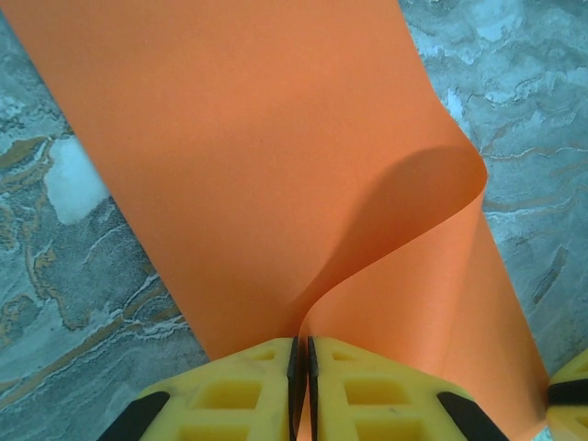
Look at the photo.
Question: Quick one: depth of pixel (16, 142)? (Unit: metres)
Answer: About 0.076m.

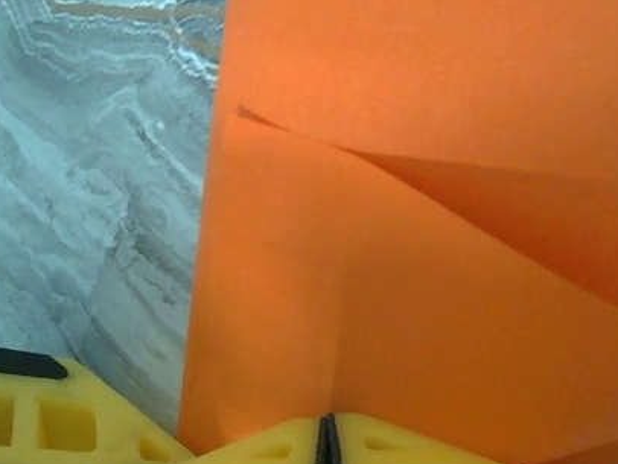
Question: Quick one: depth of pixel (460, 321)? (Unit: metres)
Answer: About 0.078m.

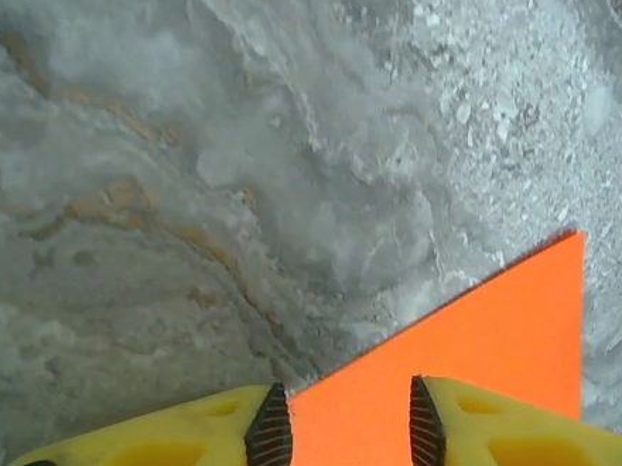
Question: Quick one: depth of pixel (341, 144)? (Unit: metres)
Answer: About 0.090m.

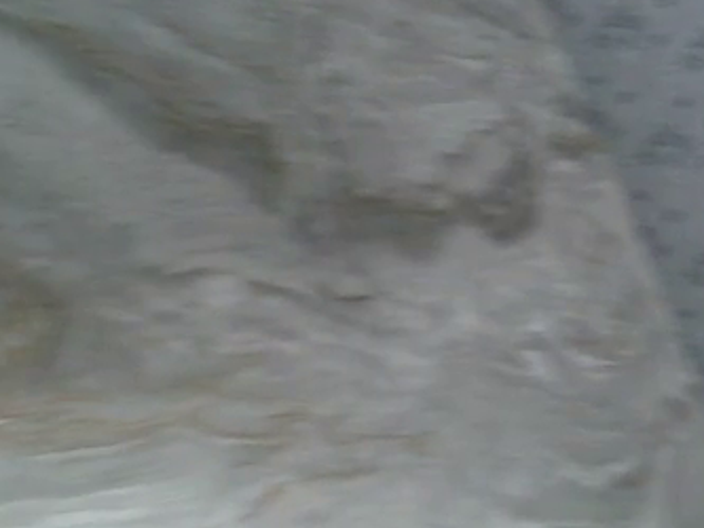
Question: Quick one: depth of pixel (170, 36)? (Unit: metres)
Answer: About 0.406m.

